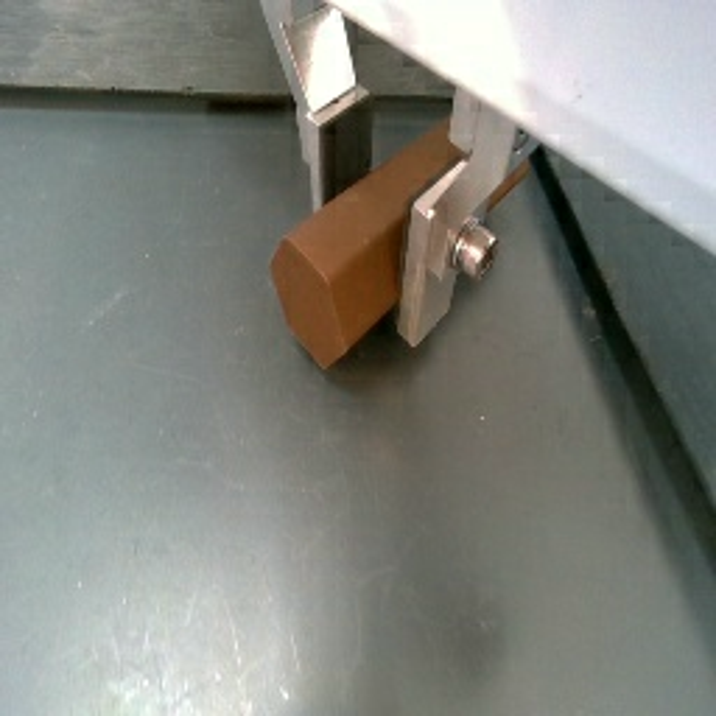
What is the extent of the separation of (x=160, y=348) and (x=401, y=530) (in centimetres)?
8.8

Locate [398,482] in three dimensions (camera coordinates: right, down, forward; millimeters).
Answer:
(14, 26, 127)

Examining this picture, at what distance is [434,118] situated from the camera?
0.219 meters

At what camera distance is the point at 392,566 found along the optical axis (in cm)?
11.5

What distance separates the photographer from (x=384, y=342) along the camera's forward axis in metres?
0.151

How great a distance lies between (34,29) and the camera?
0.623ft

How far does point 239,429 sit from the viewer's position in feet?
0.430

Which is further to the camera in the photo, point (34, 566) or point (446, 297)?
point (446, 297)

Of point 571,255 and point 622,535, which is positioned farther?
point 571,255

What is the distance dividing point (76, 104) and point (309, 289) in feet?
0.511

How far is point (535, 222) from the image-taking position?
0.615 ft

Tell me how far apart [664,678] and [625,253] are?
10.3 centimetres

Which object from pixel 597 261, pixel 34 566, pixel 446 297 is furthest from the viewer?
pixel 597 261

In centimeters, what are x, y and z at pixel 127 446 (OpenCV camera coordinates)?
(-6.4, 1.8, 12.6)

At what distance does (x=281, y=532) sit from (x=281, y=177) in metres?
0.118

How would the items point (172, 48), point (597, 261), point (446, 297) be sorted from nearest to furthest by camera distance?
point (446, 297)
point (597, 261)
point (172, 48)

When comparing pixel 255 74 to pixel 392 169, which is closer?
pixel 392 169

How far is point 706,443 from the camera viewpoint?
0.407ft

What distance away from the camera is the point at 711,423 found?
0.409 ft

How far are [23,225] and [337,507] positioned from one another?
0.145 m

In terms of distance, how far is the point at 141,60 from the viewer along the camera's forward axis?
0.196 metres

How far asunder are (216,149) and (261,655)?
6.24 inches

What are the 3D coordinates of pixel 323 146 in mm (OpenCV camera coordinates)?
(-8, -49, 134)
